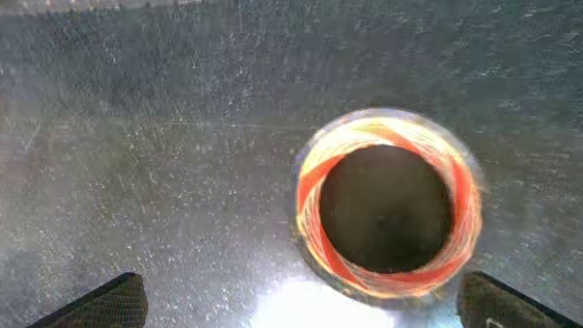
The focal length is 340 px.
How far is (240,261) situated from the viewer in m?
0.218

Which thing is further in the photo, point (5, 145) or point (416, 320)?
point (5, 145)

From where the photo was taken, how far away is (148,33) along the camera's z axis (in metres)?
0.275

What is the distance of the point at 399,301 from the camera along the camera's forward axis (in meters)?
0.185

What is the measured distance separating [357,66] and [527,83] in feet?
0.317

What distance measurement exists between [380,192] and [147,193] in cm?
16.4

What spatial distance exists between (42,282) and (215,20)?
239 millimetres

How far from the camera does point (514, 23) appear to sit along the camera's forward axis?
0.634 feet

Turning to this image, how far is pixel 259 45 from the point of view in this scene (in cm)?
24.2

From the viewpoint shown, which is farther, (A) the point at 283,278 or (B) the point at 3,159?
(B) the point at 3,159

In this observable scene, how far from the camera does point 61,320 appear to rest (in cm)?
7.0

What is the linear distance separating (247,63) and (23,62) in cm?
22.2

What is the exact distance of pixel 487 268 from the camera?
0.573ft

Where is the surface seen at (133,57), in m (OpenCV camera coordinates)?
(-0.125, -0.084, 0.275)

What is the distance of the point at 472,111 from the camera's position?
0.191 metres

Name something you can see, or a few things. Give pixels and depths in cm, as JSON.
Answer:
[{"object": "table", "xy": [129, 139], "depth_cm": 26.2}, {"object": "tape roll", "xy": [469, 206], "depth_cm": 14.6}]

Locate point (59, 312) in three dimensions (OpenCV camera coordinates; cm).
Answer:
(-4.9, 3.2, 7.3)

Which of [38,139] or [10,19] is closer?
[38,139]
